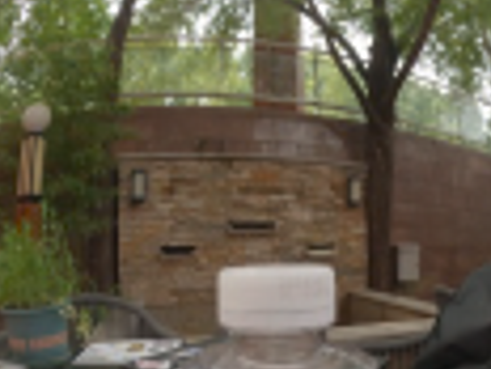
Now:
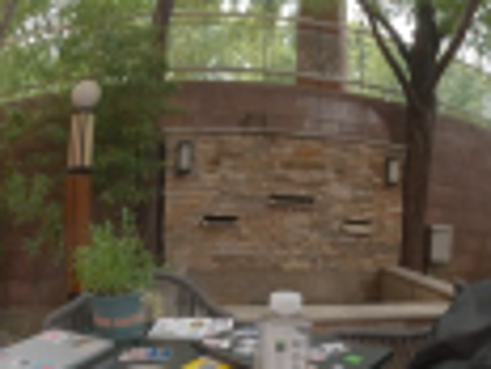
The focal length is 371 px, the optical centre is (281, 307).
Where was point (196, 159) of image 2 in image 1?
[151, 187]
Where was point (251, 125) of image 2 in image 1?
[207, 150]
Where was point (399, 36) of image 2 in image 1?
[357, 52]
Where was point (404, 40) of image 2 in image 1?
[361, 57]
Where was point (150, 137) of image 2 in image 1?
[102, 163]
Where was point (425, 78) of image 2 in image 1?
[383, 93]
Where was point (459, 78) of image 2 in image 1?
[417, 94]
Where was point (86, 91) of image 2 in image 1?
[36, 115]
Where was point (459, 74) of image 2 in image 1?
[417, 89]
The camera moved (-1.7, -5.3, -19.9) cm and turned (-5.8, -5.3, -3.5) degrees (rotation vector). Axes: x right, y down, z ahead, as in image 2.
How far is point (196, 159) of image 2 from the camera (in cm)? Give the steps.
Same point in image 1: (151, 187)
Lens distortion: too large to triangulate
Estimated depth ≈ 321.9 cm
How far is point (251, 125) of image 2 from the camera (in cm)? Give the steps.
Same point in image 1: (207, 150)
Lens distortion: too large to triangulate
Estimated depth ≈ 331.9 cm
